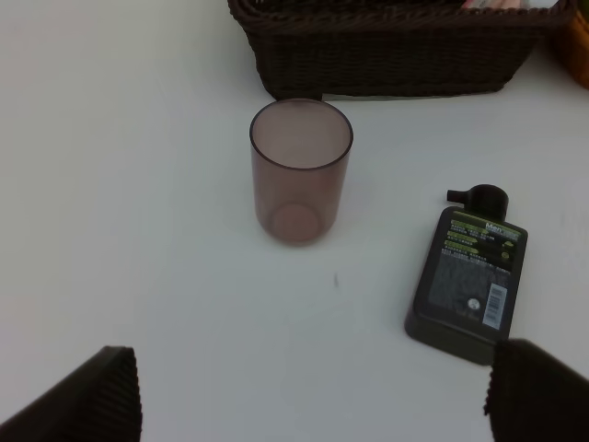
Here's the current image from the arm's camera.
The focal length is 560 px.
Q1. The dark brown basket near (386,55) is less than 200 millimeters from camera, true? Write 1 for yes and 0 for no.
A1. 0

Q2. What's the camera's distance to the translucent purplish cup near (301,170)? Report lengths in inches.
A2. 13.9 inches

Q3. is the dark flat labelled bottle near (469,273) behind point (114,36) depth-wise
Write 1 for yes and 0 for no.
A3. 0

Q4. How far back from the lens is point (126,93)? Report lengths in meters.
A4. 0.524 meters

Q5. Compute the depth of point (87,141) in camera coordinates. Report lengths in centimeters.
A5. 48.8 centimeters

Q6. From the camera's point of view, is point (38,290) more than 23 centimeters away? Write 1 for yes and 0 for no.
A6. 1

